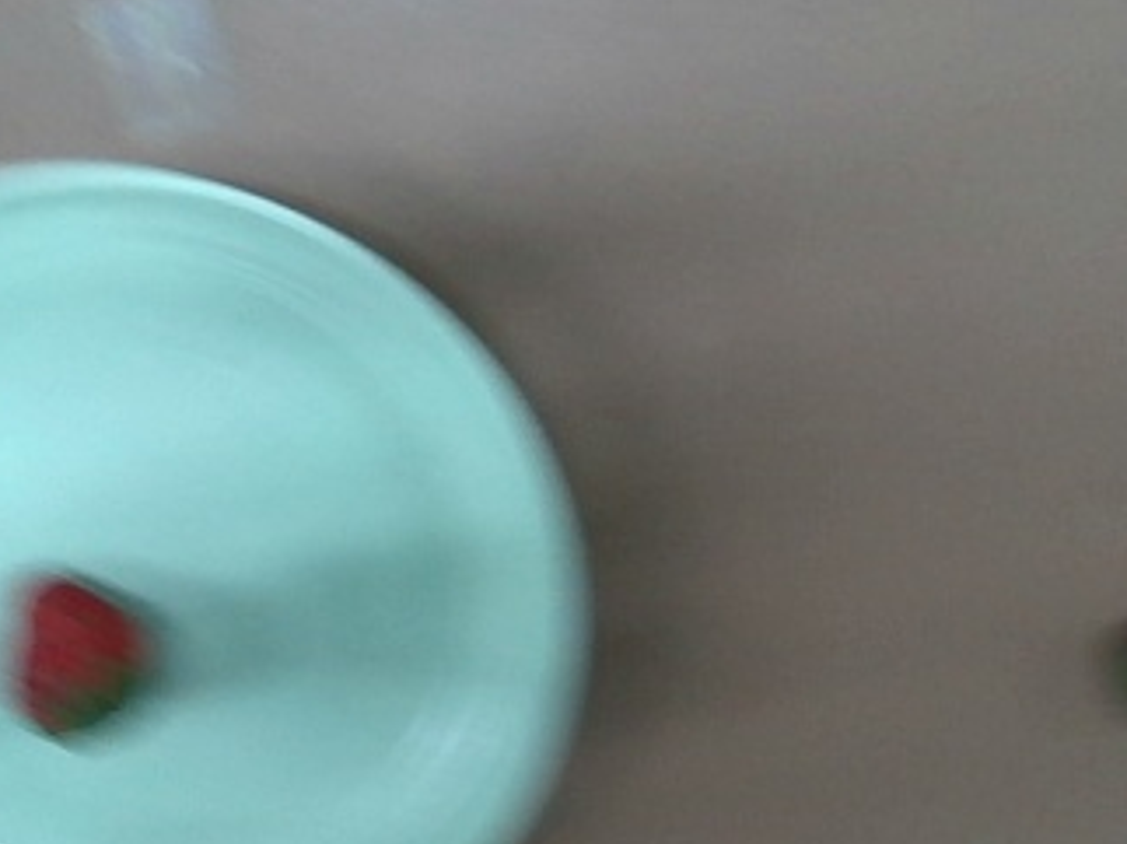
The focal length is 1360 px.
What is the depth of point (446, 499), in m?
0.304
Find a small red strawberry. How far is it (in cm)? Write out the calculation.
Position in the image: (78, 660)
Opposite edges: (82, 583), (82, 730)
Apparent size = 730 - 583 = 147 px
True size ≈ 3.4 cm
Depth = focal length × true size / apparent size = 1360 × 3.4 / 147 = 31.5 cm
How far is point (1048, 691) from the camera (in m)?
0.334
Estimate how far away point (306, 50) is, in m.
0.287
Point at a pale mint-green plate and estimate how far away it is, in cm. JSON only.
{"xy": [141, 379], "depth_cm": 29.8}
